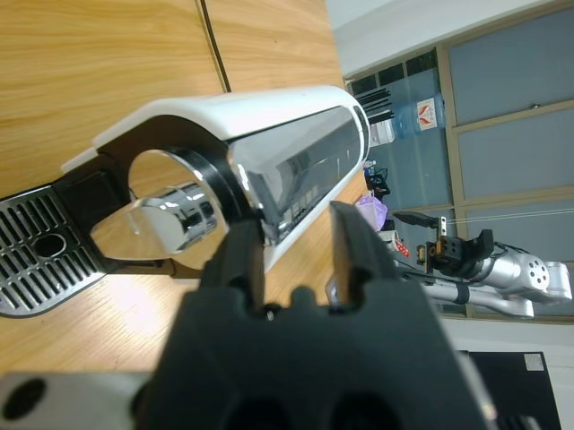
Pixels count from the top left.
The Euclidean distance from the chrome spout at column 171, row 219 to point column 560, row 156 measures 126.4 in.
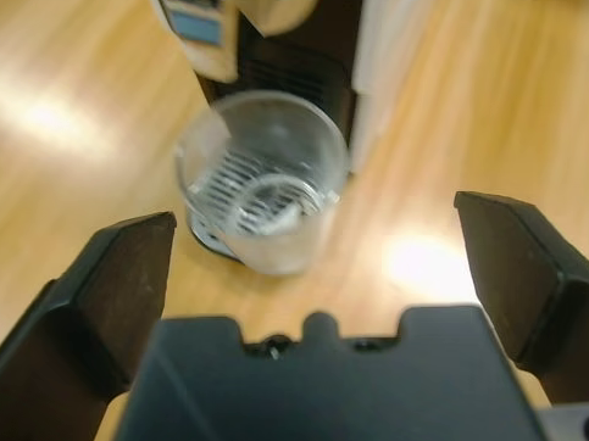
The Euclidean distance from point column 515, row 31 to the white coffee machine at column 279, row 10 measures 11.7 in.
